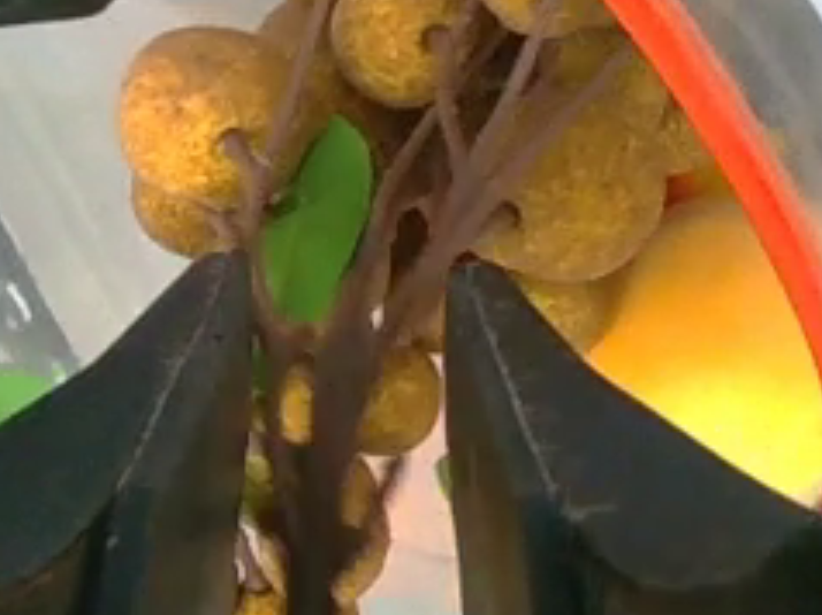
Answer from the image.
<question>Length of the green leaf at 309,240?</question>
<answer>2.4 centimeters</answer>
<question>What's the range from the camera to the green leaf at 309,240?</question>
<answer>16.5 centimeters</answer>
